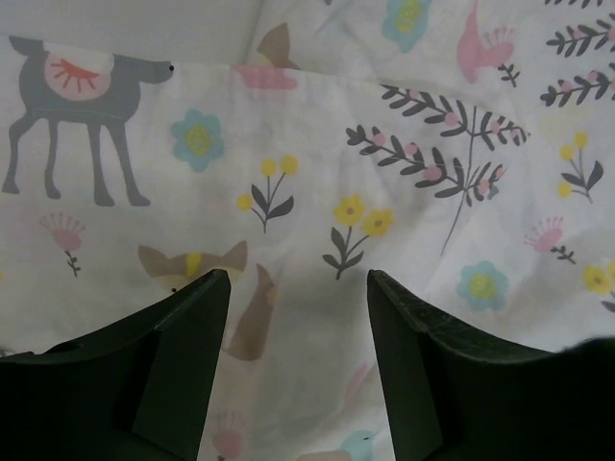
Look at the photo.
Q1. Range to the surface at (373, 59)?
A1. 17.3 cm

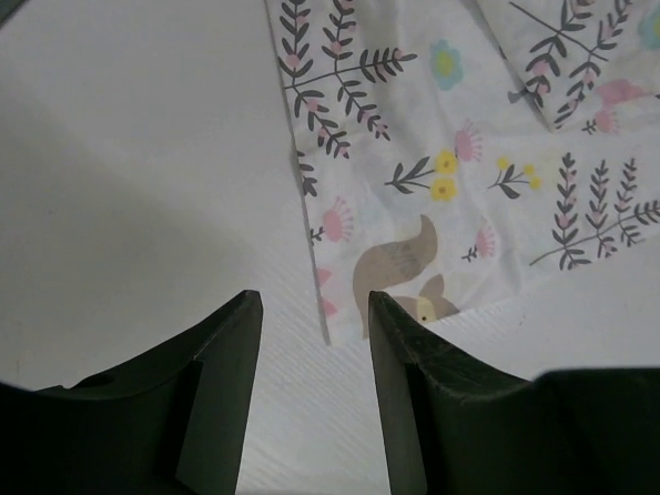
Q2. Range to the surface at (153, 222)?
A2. 21.2 cm

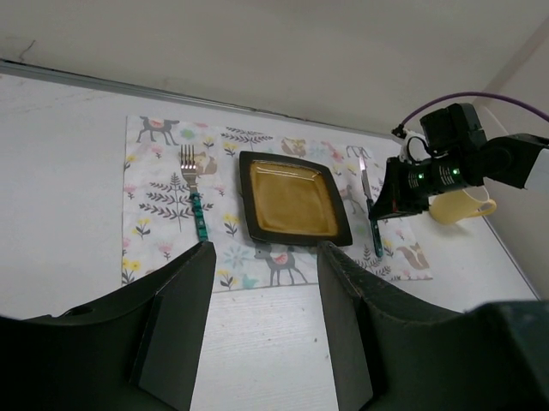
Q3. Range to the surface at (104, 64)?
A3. 63.4 cm

